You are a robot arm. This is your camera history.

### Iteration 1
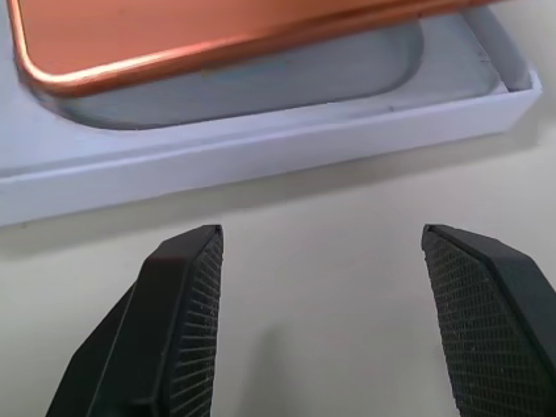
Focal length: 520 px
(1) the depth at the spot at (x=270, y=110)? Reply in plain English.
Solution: Close to 15.8 centimeters.

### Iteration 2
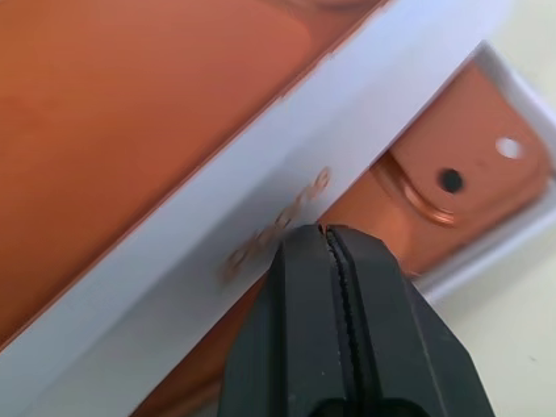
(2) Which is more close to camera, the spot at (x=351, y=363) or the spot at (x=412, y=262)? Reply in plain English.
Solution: I'd say the spot at (x=351, y=363).
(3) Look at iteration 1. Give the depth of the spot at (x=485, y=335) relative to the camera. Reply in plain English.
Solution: That's 7.4 centimeters.

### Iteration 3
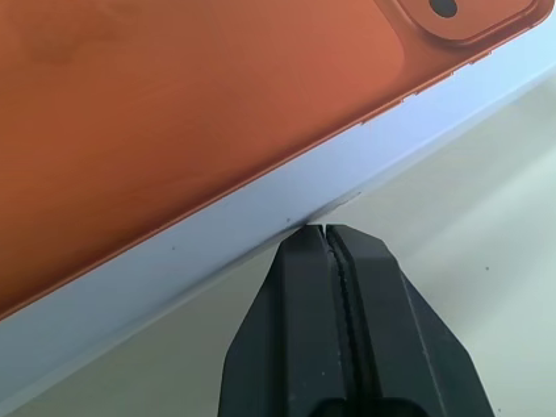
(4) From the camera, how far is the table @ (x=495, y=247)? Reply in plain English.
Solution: That's 13.9 centimeters.
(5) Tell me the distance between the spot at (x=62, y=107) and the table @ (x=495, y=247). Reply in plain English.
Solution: My estimate is 11.2 centimeters.
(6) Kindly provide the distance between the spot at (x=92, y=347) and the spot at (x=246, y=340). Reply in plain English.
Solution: Best guess: 2.5 centimeters.
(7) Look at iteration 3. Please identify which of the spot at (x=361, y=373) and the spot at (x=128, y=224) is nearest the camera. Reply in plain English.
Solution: It's the spot at (x=361, y=373).
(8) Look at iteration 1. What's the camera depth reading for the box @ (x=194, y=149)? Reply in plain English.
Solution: 13.8 centimeters from the camera.
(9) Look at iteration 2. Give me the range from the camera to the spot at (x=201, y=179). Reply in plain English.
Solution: I'd estimate 8.0 centimeters.
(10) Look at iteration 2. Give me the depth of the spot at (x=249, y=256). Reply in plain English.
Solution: Estimated at 8.9 centimeters.
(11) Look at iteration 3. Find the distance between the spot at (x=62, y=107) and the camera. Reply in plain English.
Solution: About 9.0 centimeters from the camera.
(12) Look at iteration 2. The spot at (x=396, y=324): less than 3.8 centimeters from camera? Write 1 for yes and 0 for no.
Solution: 0
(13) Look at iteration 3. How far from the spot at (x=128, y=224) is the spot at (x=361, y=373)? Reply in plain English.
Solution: It's about 4.6 centimeters.
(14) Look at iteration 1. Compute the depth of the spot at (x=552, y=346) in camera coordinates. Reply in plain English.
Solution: About 6.2 centimeters from the camera.
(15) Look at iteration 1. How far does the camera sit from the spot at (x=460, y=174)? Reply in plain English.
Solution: I'd estimate 18.5 centimeters.
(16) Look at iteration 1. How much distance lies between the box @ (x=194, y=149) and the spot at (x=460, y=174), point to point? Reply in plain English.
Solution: ~9.9 centimeters
